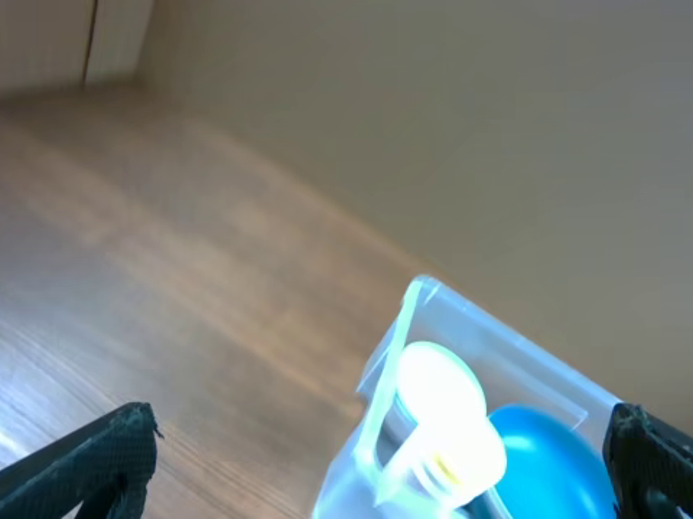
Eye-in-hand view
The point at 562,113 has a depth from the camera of 640 millimetres.
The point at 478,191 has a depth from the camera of 737 millimetres.
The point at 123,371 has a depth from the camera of 446 millimetres.
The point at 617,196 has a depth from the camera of 670 millimetres.
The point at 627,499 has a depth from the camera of 83 millimetres.
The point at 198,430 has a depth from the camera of 437 millimetres.
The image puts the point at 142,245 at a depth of 564 millimetres.
